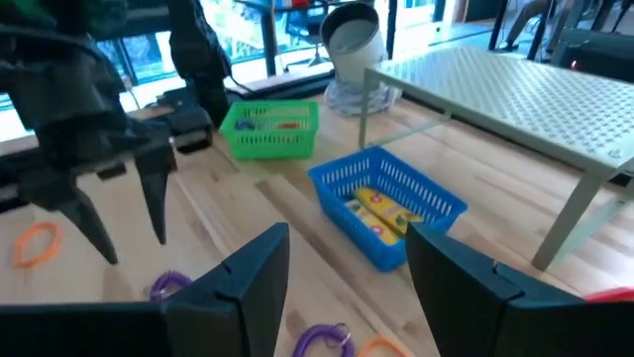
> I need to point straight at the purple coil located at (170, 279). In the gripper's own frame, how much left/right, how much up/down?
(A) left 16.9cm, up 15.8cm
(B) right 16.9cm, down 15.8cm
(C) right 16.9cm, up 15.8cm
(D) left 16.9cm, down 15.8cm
D
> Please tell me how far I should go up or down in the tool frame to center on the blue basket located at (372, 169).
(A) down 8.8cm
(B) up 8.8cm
A
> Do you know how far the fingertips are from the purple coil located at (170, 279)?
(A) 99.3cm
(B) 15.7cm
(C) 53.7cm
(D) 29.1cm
D
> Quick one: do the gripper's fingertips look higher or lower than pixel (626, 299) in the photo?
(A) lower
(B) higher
B
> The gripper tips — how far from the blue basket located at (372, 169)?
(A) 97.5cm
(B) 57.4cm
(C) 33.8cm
C
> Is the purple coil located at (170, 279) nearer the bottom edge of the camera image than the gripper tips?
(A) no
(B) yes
B
